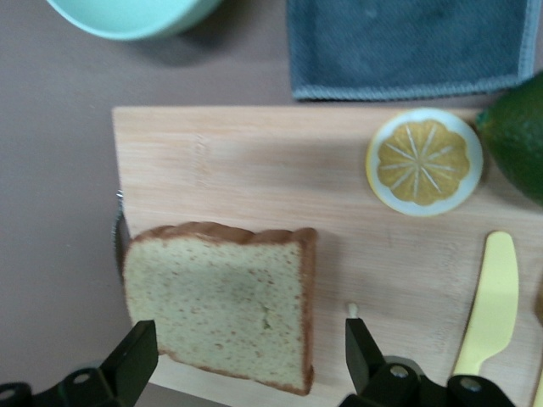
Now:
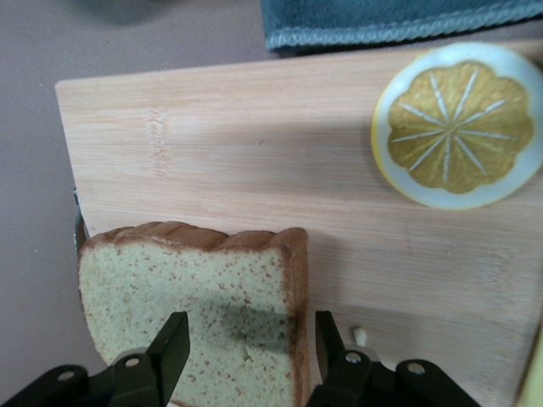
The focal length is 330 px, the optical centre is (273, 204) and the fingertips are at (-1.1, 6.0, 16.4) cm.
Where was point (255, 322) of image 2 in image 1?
[276, 298]
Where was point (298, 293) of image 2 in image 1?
[310, 276]
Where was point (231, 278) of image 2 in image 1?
[259, 265]
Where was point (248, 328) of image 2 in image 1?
[269, 303]
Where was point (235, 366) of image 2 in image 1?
[256, 334]
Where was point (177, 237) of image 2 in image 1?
[216, 234]
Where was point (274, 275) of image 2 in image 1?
[293, 262]
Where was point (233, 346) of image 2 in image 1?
[256, 318]
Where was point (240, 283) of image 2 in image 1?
[266, 268]
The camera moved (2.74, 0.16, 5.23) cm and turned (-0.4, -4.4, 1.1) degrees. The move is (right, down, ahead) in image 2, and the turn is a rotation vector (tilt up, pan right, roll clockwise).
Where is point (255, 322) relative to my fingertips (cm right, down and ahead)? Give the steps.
Same point in image 1: (276, 298)
Lens distortion: small
With the camera's turn undone = (276, 298) rotated by (0.4, 4.4, -1.1) degrees = (303, 296)
Shift in x = 303 - 255 = 48 px
Pixels from centre = 303 - 273 = 30 px
Depth = (focal length × move right - pixels from centre × move ahead) / shift = (330 × 2.74 - 30 × 5.23) / 48 = (904.2 - 156.9) / 48 = 747.3 / 48 = 15.6 cm
Right of the camera = (x - centre x) × depth / focal length = (255 - 273) × 15.6 / 330 = -0.9 cm
Down from the camera = (y - centre y) × depth / focal length = (322 - 204) × 15.6 / 330 = 5.6 cm
From the fingertips = (right, down, depth) - fingertips = (-0.9, 5.6, 15.6) - (-1.1, 6.0, 16.4) = (0.2, -0.4, -0.8) cm
Between the fingers? yes
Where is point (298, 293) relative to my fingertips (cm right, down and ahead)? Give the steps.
Same point in image 1: (310, 276)
Lens distortion: small
With the camera's turn undone = (310, 276) rotated by (0.4, 4.4, -1.1) degrees = (337, 273)
Shift in x = 337 - 298 = 39 px
Pixels from centre = 337 - 273 = 64 px
Depth = (focal length × move right - pixels from centre × move ahead) / shift = (330 × 2.74 - 64 × 5.23) / 39 = (904.2 - 334.72) / 39 = 569.48 / 39 = 14.6 cm
Right of the camera = (x - centre x) × depth / focal length = (298 - 273) × 14.6 / 330 = 1.1 cm
Down from the camera = (y - centre y) × depth / focal length = (293 - 204) × 14.6 / 330 = 3.9 cm
From the fingertips = (right, down, depth) - fingertips = (1.1, 3.9, 14.6) - (-1.1, 6.0, 16.4) = (2.2, -2.1, -1.8) cm
Between the fingers? no
